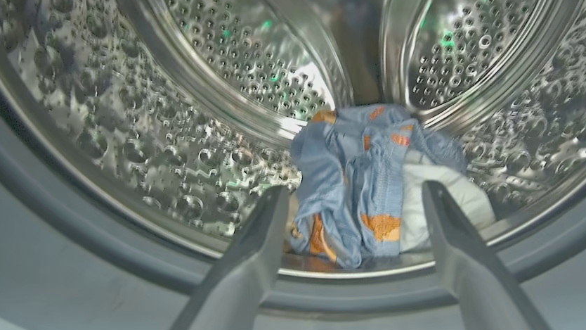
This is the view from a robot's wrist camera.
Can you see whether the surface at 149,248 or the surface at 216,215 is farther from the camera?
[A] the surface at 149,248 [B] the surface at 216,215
[B]
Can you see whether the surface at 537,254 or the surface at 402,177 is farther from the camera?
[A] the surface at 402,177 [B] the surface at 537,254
[A]
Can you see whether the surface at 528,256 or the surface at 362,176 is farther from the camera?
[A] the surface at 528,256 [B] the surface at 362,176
[B]
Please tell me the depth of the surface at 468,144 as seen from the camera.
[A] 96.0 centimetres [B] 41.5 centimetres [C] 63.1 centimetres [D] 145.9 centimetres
[B]
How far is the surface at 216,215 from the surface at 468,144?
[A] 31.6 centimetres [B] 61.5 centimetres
[A]
